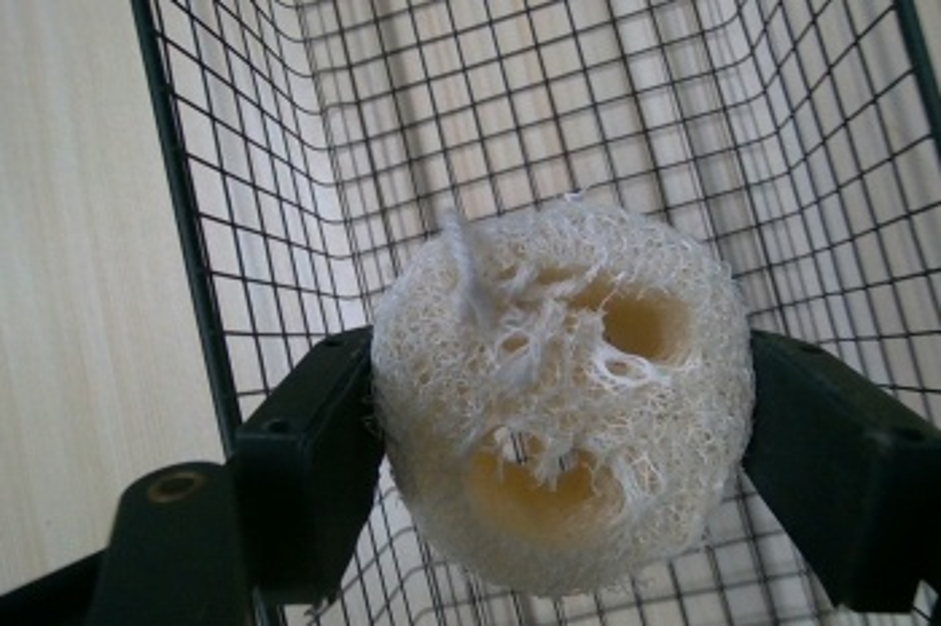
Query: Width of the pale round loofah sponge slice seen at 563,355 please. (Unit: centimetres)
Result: 4.9
